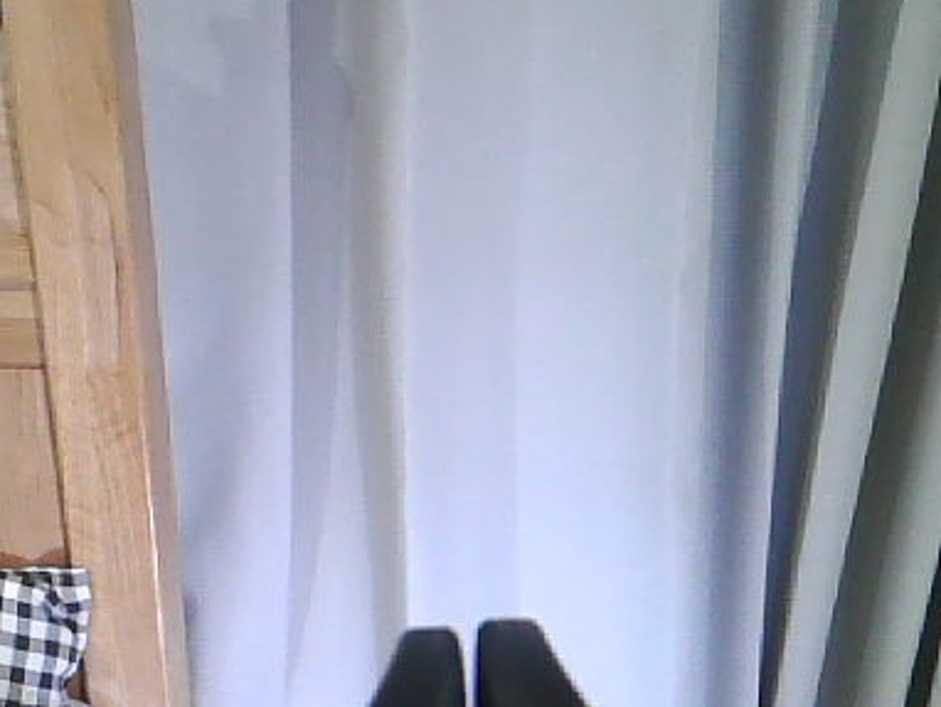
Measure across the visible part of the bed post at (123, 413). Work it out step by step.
True size ≈ 7.2 cm
Opposite edges: (55, 420), (166, 410)
Apparent size = √((166 − 55)² + (420 − 410)²) = 111 px
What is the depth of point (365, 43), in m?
0.810
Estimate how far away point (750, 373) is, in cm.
100.3
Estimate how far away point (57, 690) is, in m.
0.833
